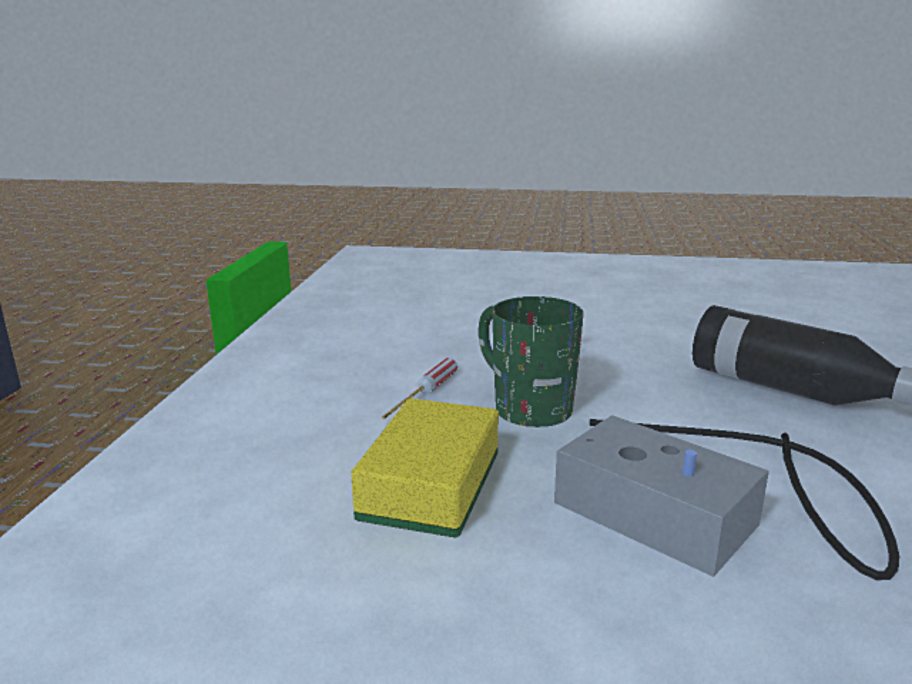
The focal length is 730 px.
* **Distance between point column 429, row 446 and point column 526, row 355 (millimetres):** 121 millimeters
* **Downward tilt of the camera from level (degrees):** 22 deg
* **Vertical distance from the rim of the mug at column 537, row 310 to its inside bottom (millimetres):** 83 millimeters
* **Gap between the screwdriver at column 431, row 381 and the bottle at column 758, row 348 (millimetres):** 214 millimeters
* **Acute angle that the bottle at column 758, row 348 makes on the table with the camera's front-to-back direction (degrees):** 48 deg
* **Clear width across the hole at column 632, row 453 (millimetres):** 18 millimeters
